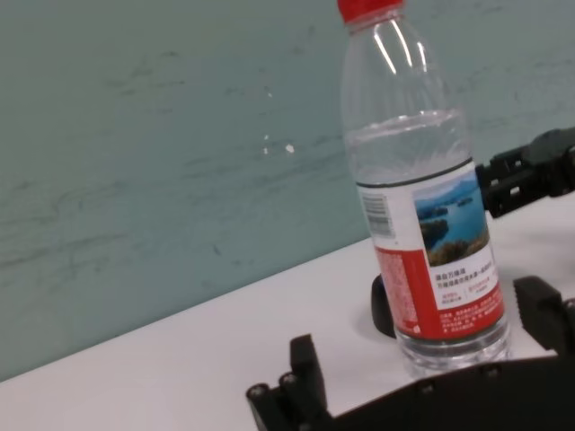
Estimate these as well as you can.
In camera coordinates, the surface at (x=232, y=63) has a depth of 53.2 centimetres.
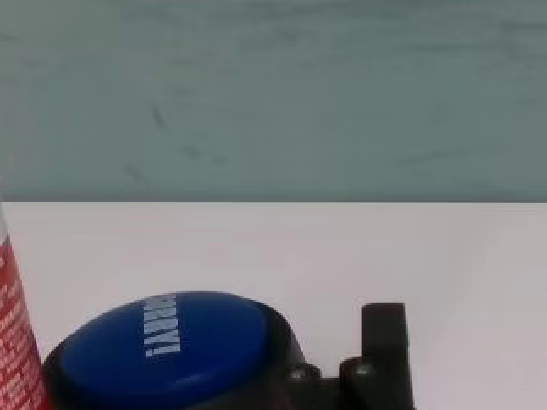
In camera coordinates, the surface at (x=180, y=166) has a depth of 55.3 centimetres.
